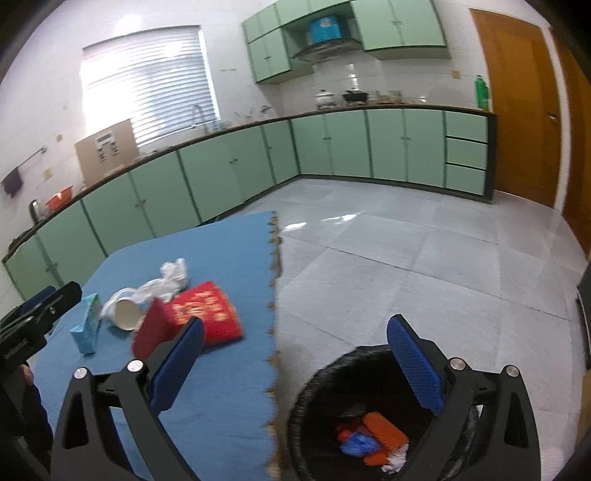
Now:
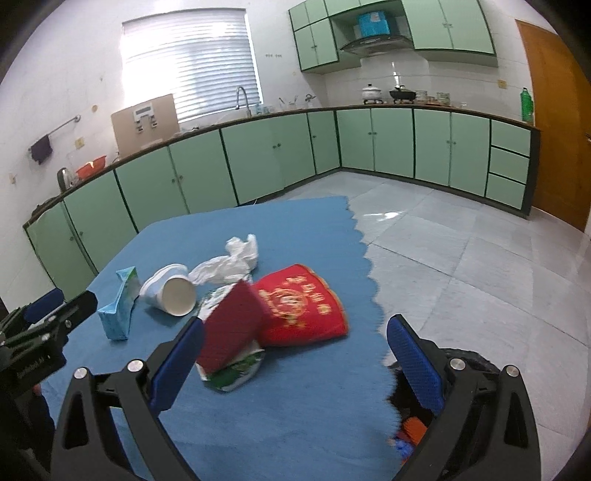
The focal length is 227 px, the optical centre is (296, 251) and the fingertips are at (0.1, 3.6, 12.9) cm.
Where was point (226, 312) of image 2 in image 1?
[148, 325]
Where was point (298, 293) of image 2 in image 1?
[202, 305]
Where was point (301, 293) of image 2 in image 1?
[205, 304]
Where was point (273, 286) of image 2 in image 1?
[185, 301]
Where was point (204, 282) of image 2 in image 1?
[144, 301]
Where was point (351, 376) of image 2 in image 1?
[242, 371]
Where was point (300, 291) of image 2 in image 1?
[204, 303]
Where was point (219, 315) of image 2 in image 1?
[144, 327]
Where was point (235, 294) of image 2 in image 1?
[153, 310]
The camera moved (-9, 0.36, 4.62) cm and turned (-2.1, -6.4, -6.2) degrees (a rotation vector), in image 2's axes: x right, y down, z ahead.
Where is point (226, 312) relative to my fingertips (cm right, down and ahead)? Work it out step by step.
Same point in image 1: (148, 325)
Lens distortion: too large to triangulate
Estimated depth ~ 17.9 cm
Right of the camera ~ -5.8 cm
Down from the camera ~ 5.1 cm
Offset = (right, down, depth) - fingertips = (-5.8, 5.1, 17.9) - (0.1, 3.6, 12.9) = (-5.9, 1.5, 5.0) cm
Between the fingers? no
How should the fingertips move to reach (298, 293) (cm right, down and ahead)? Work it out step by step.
Same point in image 1: (202, 305)
Lens distortion: too large to triangulate
Estimated depth ~ 21.4 cm
Right of the camera = (x - centre x) * depth / focal length = (298 - 296) * 21.4 / 227 = 0.2 cm
Down from the camera = (y - centre y) * depth / focal length = (293 - 251) * 21.4 / 227 = 4.0 cm
Offset = (right, down, depth) - fingertips = (0.2, 4.0, 21.4) - (0.1, 3.6, 12.9) = (0.1, 0.4, 8.5) cm
Between the fingers? no
